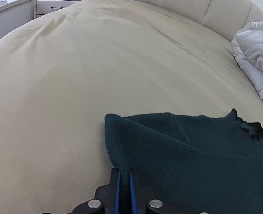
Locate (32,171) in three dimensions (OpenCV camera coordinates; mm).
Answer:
(-82, 51, 106)

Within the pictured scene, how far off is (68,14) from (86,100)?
41.6cm

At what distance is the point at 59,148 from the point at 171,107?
6.12 inches

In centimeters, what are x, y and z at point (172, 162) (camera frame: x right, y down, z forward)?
(3.9, 5.1, 14.0)

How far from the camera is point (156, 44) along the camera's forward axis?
15.79 inches

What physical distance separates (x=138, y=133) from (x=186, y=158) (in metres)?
0.054

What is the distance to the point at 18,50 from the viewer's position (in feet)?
0.739

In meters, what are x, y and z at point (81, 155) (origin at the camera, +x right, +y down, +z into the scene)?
(-0.045, 0.042, 0.133)

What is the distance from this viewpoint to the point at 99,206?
0.068 meters

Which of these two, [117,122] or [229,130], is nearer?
[117,122]

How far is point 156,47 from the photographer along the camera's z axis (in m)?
0.384

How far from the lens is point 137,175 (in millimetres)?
103

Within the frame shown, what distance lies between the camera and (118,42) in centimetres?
33.7

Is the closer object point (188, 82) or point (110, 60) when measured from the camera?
point (110, 60)

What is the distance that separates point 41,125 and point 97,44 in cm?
21.5

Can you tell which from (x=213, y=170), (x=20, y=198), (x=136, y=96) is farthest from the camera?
(x=136, y=96)

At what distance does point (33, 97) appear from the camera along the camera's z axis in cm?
16.2

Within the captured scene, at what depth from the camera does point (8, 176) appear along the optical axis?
0.095 meters

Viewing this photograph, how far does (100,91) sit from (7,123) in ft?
0.386

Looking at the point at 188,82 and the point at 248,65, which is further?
the point at 248,65

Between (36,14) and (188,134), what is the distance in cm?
166.2

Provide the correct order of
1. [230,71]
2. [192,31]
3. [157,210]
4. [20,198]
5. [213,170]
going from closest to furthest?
[157,210], [20,198], [213,170], [230,71], [192,31]

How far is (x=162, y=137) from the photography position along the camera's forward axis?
0.508 ft
